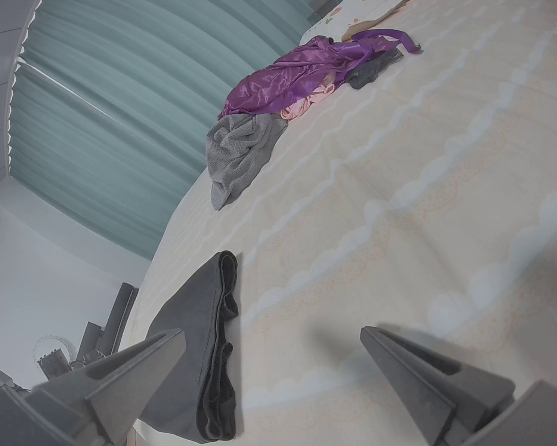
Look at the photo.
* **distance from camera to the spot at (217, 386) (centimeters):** 12.7
